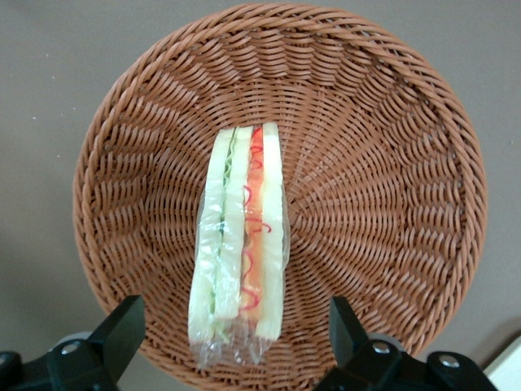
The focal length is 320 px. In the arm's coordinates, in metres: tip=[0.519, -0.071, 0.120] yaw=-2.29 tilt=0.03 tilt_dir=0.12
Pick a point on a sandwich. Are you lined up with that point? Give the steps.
Sandwich: at (240, 244)
Where the gripper would land: (239, 300)
Offset right in the image ≈ -0.001 m
Offset up in the image ≈ 0.023 m
Image right, in the arm's axes = (cos(yaw), sin(yaw)) = (cos(-2.29), sin(-2.29)) = (-0.659, -0.752)
Image up, in the arm's axes = (-sin(yaw), cos(yaw)) = (0.752, -0.659)
Move = offset right * image right + offset up * image up = -0.001 * (-0.659, -0.752) + 0.023 * (0.752, -0.659) = (0.018, -0.014) m
Target = tip + move = (0.519, -0.071) + (0.018, -0.014) = (0.537, -0.085) m
Length of the move = sqrt(0.018^2 + (-0.014)^2) = 0.023 m
Lined up (within 0.02 m)? 0.023 >= 0.02, so no
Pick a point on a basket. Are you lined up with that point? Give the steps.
Basket: at (391, 163)
Where the gripper would land: (239, 300)
Offset right in the image ≈ 0.116 m
Offset up in the image ≈ 0.066 m
Image right, in the arm's axes = (cos(yaw), sin(yaw)) = (cos(-2.29), sin(-2.29)) = (-0.659, -0.752)
Image up, in the arm's axes = (-sin(yaw), cos(yaw)) = (0.752, -0.659)
Move = offset right * image right + offset up * image up = 0.116 * (-0.659, -0.752) + 0.066 * (0.752, -0.659) = (-0.027, -0.131) m
Target = tip + move = (0.519, -0.071) + (-0.027, -0.131) = (0.492, -0.202) m
Length of the move = sqrt((-0.027)^2 + (-0.131)^2) = 0.134 m
Lined up (within 0.02 m)? 0.134 >= 0.02, so no
